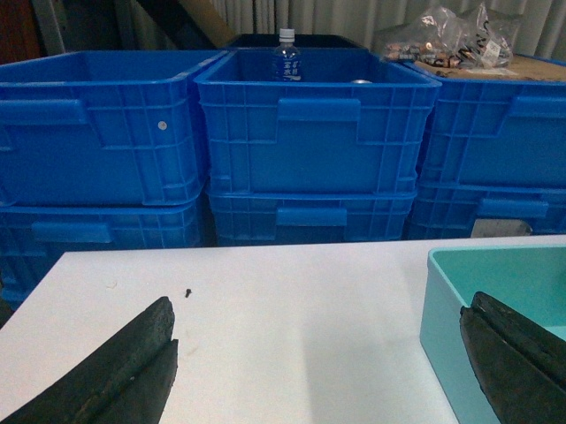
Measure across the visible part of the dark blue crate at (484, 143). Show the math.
Physical size: about 16.0 cm
Endpoints: (483, 184), (488, 80)
Apparent size = sqrt((488 - 483)^2 + (184 - 80)^2) = 104 px
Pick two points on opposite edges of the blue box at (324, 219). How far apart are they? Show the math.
Physical size: about 29.2 cm
Endpoints: (215, 219), (404, 219)
Apparent size = 404 - 215 = 189 px
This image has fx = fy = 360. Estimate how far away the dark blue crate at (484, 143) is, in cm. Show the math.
Depth = focal length * physical size / apparent size = 360 * 16.0 / 104 = 55.4 cm
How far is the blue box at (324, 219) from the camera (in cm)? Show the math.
Depth = focal length * physical size / apparent size = 360 * 29.2 / 189 = 55.6 cm
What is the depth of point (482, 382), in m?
0.093
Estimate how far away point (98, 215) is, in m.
0.488
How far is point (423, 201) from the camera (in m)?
0.587
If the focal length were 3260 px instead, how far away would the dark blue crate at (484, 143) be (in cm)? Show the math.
Depth = focal length * physical size / apparent size = 3260 * 16.0 / 104 = 501.5 cm
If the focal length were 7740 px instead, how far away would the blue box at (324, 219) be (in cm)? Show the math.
Depth = focal length * physical size / apparent size = 7740 * 29.2 / 189 = 1195.8 cm
